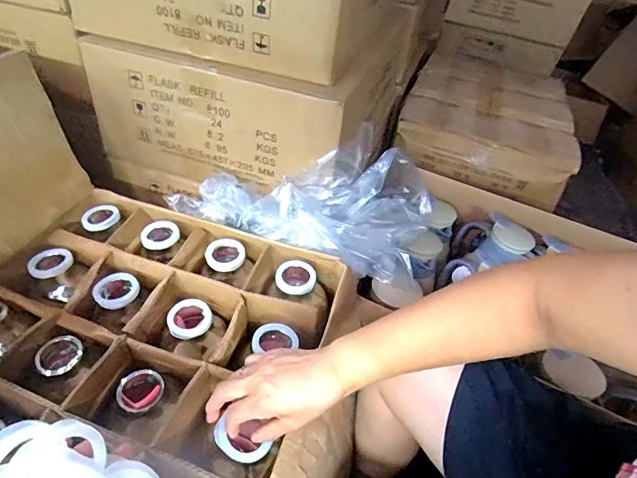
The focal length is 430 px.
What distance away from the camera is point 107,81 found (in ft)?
2.305

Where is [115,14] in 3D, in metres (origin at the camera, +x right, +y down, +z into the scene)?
(-0.321, -0.353, 0.664)

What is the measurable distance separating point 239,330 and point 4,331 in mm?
297

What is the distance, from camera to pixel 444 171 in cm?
111.3

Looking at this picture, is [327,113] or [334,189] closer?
[327,113]

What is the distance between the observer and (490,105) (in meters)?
1.269

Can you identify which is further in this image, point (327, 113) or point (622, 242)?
point (622, 242)

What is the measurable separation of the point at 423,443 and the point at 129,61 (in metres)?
0.694

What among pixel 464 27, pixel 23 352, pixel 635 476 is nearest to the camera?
pixel 635 476

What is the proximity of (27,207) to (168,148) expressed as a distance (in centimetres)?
23.9

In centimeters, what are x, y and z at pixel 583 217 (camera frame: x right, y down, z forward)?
(128.8, -10.5, 211.8)

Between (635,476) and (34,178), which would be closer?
(635,476)

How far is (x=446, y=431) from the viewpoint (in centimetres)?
47.7

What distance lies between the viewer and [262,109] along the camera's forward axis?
0.636m

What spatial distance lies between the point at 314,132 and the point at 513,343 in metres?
0.407

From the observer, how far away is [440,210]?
942 millimetres

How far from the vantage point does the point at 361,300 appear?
25.65 inches

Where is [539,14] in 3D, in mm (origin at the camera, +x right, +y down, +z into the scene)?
(752, -765, 1480)

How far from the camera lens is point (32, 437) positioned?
261 mm

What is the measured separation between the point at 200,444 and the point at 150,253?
297 mm

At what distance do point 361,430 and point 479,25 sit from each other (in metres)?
1.624

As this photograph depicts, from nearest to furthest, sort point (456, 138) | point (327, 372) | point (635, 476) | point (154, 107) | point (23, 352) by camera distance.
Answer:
point (635, 476)
point (327, 372)
point (23, 352)
point (154, 107)
point (456, 138)

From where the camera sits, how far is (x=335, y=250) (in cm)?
62.7
